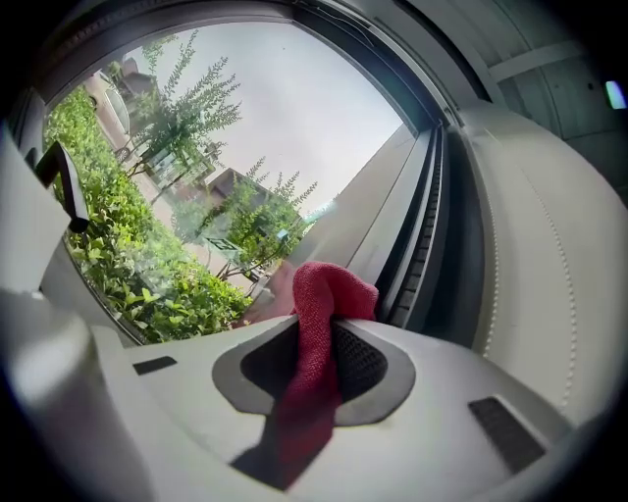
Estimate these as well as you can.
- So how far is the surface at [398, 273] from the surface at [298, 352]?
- Just about 10.4 centimeters.
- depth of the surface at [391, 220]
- It's 17.0 centimeters away.
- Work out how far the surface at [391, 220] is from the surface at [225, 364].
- 19.5 centimeters
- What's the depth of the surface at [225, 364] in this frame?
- Approximately 4.2 centimeters.
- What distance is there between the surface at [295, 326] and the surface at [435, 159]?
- The distance is about 32.3 centimeters.
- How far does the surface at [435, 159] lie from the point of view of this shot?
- Depth: 19.8 centimeters.
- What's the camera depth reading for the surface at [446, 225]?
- Depth: 13.6 centimeters.
